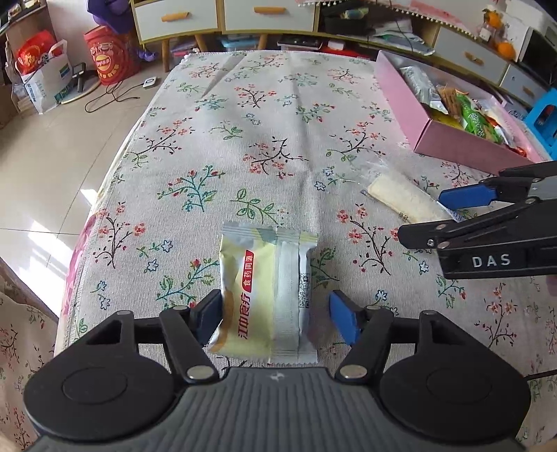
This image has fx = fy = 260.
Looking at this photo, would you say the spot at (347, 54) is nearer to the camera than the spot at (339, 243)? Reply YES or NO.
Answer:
NO.
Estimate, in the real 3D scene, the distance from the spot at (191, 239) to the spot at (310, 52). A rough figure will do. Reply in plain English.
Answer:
Straight-line distance, the spot at (191, 239) to the spot at (310, 52): 38 centimetres.
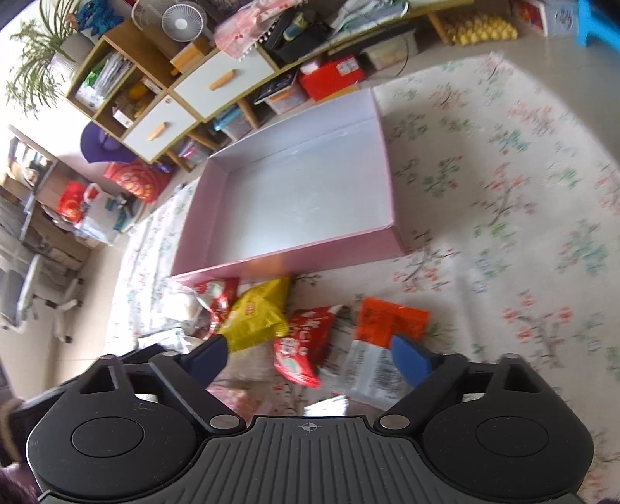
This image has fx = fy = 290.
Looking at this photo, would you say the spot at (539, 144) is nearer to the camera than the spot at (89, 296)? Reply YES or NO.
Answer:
YES.
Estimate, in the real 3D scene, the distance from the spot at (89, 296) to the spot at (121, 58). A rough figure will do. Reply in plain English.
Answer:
Straight-line distance, the spot at (89, 296) to the spot at (121, 58): 158 centimetres.
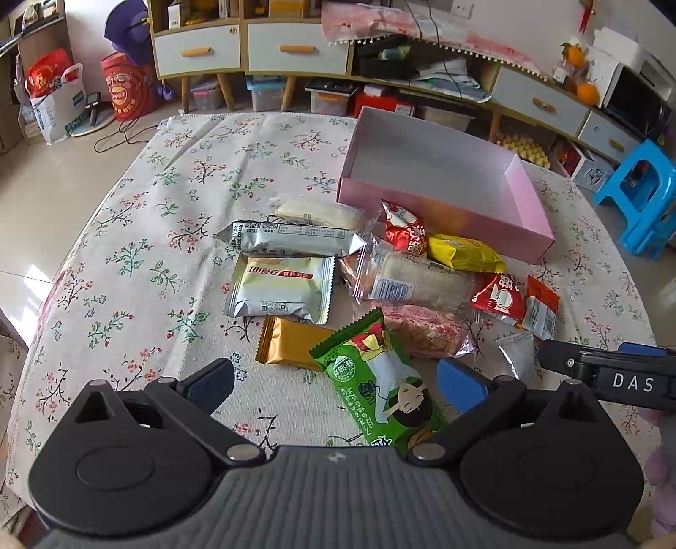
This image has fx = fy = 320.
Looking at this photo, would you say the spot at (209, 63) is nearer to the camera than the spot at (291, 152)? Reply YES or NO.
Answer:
NO.
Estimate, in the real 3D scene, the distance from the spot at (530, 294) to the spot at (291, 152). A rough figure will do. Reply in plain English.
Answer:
Straight-line distance, the spot at (530, 294) to the spot at (291, 152): 34 centimetres.
